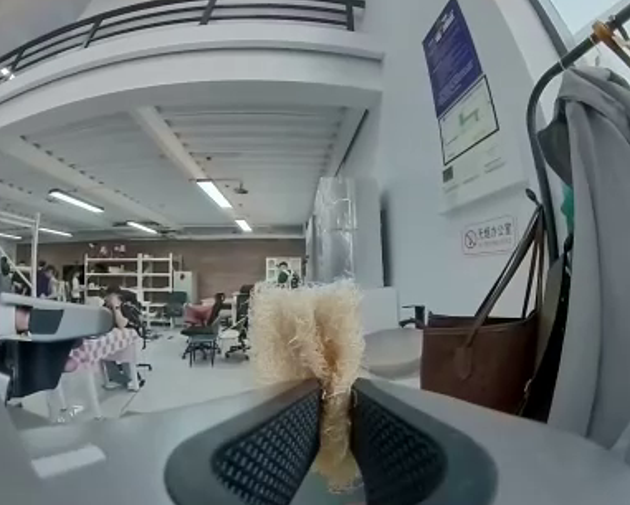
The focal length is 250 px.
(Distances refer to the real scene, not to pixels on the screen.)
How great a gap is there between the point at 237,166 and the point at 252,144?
23.74 inches

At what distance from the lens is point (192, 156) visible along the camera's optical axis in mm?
2934

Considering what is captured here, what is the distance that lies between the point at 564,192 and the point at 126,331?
3.608m

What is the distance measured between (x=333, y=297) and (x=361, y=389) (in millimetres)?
41

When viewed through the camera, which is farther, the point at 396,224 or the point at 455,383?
the point at 396,224

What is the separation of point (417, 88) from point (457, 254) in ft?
2.776

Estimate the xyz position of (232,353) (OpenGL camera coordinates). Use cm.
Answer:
(-146.5, -175.3, -410.2)

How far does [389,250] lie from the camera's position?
149.9 centimetres

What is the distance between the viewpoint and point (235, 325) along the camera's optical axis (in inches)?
155.44

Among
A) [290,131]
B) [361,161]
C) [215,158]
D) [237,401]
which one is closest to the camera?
[237,401]

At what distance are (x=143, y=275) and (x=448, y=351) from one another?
595.6cm

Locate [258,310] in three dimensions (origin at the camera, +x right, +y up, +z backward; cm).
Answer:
(-2.7, -2.8, -11.7)

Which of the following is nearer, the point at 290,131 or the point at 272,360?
the point at 272,360

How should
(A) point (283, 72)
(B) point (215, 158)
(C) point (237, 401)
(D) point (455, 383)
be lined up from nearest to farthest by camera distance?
(C) point (237, 401)
(D) point (455, 383)
(A) point (283, 72)
(B) point (215, 158)

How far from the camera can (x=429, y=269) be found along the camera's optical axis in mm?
1062

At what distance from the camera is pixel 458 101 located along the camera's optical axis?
736mm

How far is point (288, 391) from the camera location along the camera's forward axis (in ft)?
0.309

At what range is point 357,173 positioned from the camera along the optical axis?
2.216 m

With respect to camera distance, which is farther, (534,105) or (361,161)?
(361,161)

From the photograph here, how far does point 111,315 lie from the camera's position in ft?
8.293

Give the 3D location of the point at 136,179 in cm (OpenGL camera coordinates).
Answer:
(-276.2, 111.1, -336.3)

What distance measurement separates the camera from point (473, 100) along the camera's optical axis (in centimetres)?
65.7

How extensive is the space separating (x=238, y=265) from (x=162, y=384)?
105.04 inches
